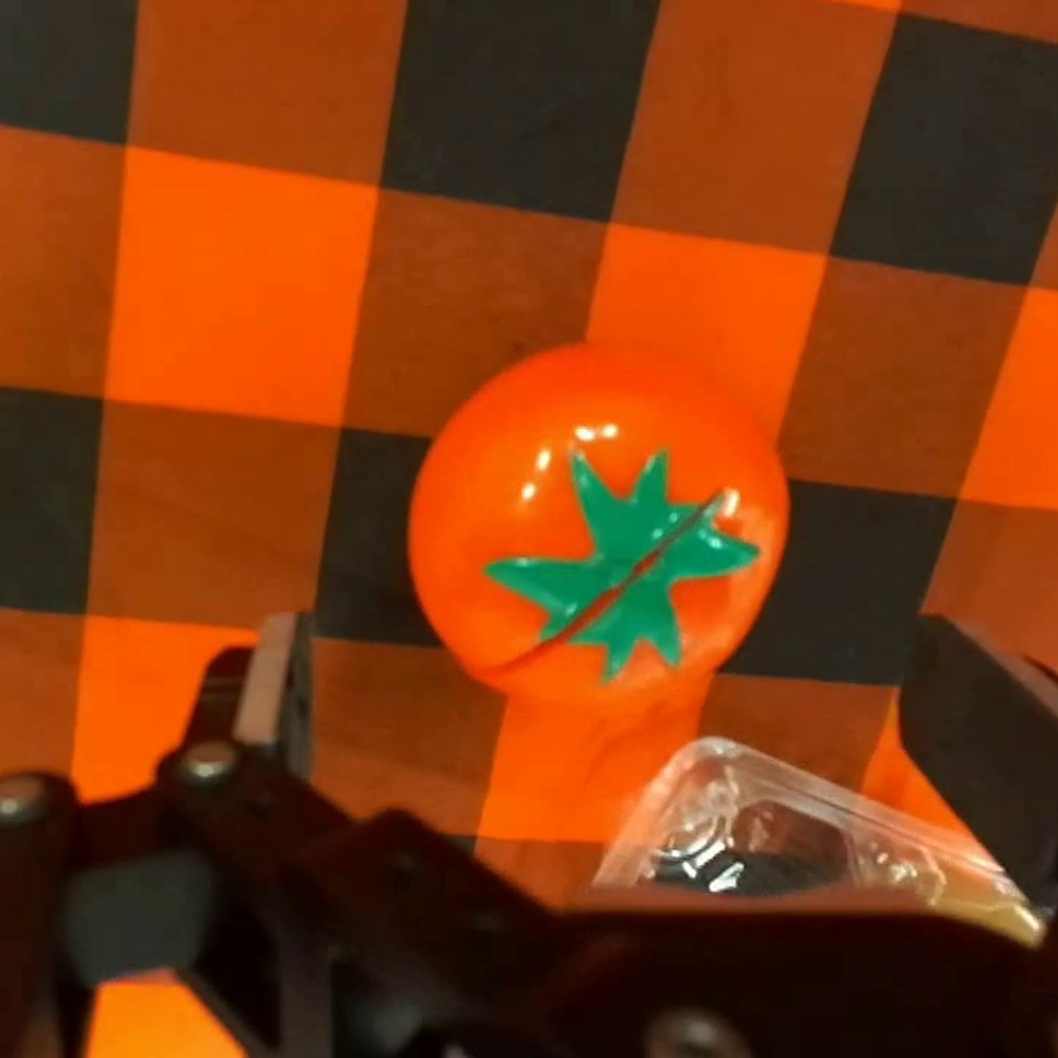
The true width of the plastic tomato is 5.6 cm.
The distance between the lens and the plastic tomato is 15.6 cm.
